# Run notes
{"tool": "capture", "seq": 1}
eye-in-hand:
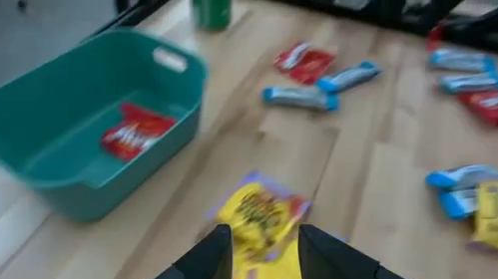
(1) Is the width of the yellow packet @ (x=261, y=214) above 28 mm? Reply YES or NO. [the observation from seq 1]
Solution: YES
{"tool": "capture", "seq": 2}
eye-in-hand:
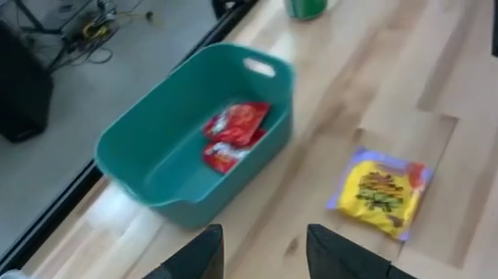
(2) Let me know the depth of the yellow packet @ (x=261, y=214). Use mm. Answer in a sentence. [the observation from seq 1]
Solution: The scene depth at the yellow packet @ (x=261, y=214) is 290 mm.
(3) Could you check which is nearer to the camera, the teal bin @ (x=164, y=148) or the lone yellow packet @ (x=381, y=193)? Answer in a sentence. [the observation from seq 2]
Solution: Of the teal bin @ (x=164, y=148) and the lone yellow packet @ (x=381, y=193), the lower depth value goes to the lone yellow packet.
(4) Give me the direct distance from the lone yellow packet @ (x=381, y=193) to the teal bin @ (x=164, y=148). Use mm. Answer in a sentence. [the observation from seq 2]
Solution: The direct distance between the lone yellow packet @ (x=381, y=193) and the teal bin @ (x=164, y=148) works out to 257 mm.
